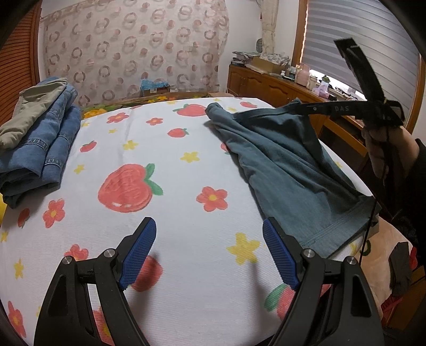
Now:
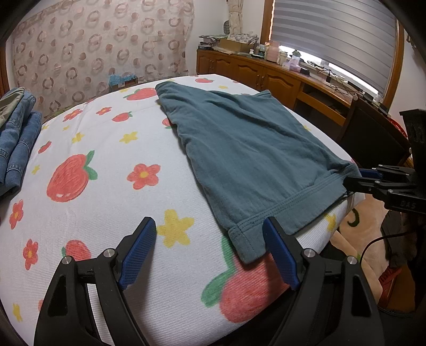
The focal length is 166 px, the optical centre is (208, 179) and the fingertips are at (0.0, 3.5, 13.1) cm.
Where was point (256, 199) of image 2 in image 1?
[305, 228]
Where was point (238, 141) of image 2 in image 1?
[290, 176]
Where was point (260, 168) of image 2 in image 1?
[307, 202]
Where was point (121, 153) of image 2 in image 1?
[185, 172]
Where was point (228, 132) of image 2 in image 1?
[281, 167]
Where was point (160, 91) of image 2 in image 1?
[215, 113]
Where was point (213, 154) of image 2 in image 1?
[274, 188]
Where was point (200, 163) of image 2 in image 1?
[265, 195]
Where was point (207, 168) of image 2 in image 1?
[270, 200]
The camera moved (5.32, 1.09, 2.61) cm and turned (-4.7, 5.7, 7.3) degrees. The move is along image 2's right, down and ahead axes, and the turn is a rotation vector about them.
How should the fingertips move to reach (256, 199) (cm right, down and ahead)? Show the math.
Same point in image 1: (305, 228)
Lens distortion: too large to triangulate
Depth ≈ 13.8 cm
Right of the camera = (x − centre x) × depth ÷ focal length = (256 − 208) × 13.8 ÷ 166 = 4.0 cm
Down from the camera = (y − centre y) × depth ÷ focal length = (199 − 179) × 13.8 ÷ 166 = 1.7 cm
Offset = (right, down, depth) − fingertips = (4.0, 1.7, 13.8) − (0.0, 3.5, 13.1) = (4.0, -1.8, 0.7) cm
Between the fingers? maybe
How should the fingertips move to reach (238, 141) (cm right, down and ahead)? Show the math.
Same point in image 1: (290, 176)
Lens distortion: too large to triangulate
Depth ≈ 18.8 cm
Right of the camera ≈ 3.5 cm
Down from the camera ≈ -4.5 cm
Offset = (right, down, depth) − fingertips = (3.5, -4.5, 18.8) − (0.0, 3.5, 13.1) = (3.5, -8.0, 5.7) cm
Between the fingers? no
